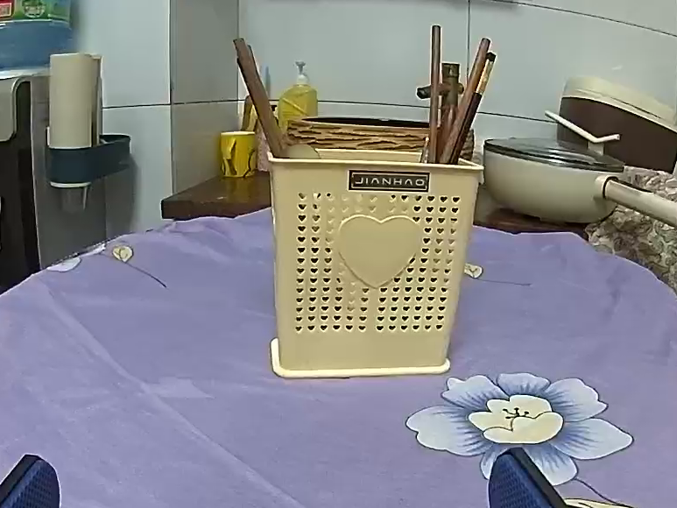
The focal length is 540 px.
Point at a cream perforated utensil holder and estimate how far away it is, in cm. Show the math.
Position in the image: (370, 229)
Edge pixels: (275, 263), (464, 261)
Size in the image = √((464 − 275)² + (263 − 261)²) = 189 px
Physical size ≈ 13.1 cm
Depth = focal length × physical size ÷ size in the image = 540 × 13.1 ÷ 189 = 37.4 cm
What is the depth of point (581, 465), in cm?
27.3
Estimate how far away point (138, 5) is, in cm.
93.9
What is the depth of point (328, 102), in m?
1.308
